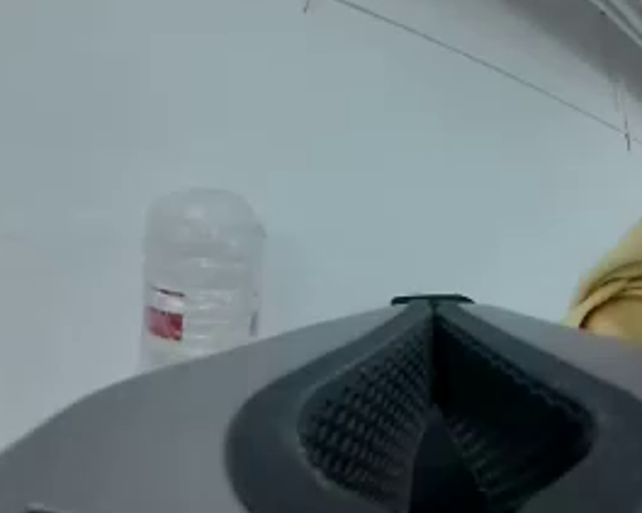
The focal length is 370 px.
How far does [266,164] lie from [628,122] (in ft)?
8.798

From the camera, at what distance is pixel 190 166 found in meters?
0.967

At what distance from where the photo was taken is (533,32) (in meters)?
1.490

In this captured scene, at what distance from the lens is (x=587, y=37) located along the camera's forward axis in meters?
1.750

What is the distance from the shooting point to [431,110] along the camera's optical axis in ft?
4.087

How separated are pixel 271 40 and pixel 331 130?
0.340m

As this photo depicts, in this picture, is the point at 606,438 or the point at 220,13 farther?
the point at 220,13

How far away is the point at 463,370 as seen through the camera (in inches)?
3.91

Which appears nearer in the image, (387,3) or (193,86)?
(193,86)

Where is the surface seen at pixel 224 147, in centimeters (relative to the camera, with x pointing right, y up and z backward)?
(-27.1, 28.4, -99.5)

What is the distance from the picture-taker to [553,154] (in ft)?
5.135

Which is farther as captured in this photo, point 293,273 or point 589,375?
point 293,273

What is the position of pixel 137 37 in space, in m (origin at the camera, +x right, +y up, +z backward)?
(-0.531, 0.539, -0.869)

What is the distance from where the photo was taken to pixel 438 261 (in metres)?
1.289

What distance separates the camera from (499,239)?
1415mm

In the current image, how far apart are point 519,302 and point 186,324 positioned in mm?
1299

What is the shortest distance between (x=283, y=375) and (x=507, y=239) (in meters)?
1.557

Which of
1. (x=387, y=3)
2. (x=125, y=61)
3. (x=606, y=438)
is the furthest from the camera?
(x=387, y=3)

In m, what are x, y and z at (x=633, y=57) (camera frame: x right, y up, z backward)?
(2.709, 1.592, -2.098)

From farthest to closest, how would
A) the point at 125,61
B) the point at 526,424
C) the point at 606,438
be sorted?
1. the point at 125,61
2. the point at 526,424
3. the point at 606,438

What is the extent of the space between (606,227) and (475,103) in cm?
126.8

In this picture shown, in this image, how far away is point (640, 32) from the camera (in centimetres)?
144.3

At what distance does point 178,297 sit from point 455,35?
140.2 cm
